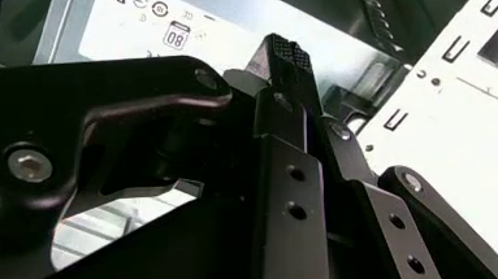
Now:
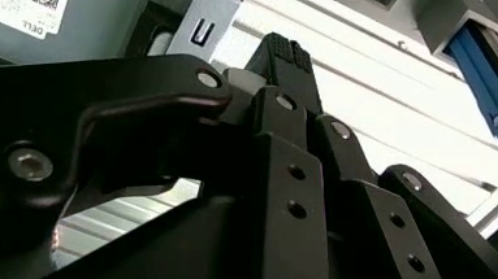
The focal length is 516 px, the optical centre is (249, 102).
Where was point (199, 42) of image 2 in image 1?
[390, 127]
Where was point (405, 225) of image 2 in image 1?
on the gripper
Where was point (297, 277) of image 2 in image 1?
on the gripper
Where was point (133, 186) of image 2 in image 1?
on the gripper
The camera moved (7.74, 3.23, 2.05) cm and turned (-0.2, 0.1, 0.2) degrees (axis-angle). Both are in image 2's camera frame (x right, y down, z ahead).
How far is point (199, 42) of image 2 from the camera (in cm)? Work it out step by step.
In image 1: (390, 127)
Lens distortion: small
With the camera's turn undone = (390, 127) rotated by (0.2, -0.1, -0.2) degrees = (389, 125)
Shift in x = 389 − 199 = 190 px
Pixels from centre = 389 − 249 = 140 px
Depth = (focal length × move right − pixels from centre × move ahead) ÷ shift = (516 × 7.74 − 140 × 2.05) ÷ 190 = (3993.84 − 287) ÷ 190 = 3706.84 ÷ 190 = 19.5 cm
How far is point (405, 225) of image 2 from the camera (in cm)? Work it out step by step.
In image 1: it moves with the camera, so can't triangulate
Estimated depth ≈ 9.5 cm
